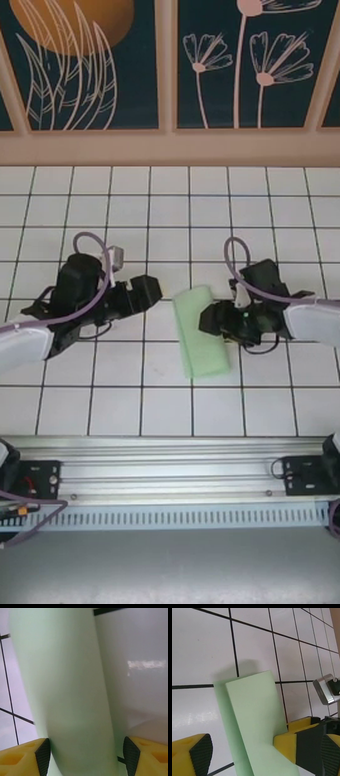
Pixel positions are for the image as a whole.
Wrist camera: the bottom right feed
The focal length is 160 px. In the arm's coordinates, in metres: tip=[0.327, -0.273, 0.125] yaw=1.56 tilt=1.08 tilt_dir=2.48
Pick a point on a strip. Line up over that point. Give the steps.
Strip: at (252, 718)
Going straight down, the gripper lands at: (182, 738)
Gap right in the image: about 0.079 m
Gap up in the image: about 0.024 m
Image right, in the arm's axes = (cos(yaw), sin(yaw)) = (cos(1.56), sin(1.56)) = (0.011, 1.000)
Image up, in the arm's axes = (-sin(yaw), cos(yaw)) = (-1.000, 0.011)
Move = gap right * image right + gap up * image up = 0.079 * (0.011, 1.000) + 0.024 * (-1.000, 0.011) = (-0.023, 0.079) m
New position = tip + move = (0.327, -0.273) + (-0.023, 0.079) = (0.304, -0.194) m
Length of the move = sqrt((-0.023)^2 + 0.079^2) = 0.082 m
Lined up to begin with (within 0.02 m)? 0.082 >= 0.02, so no
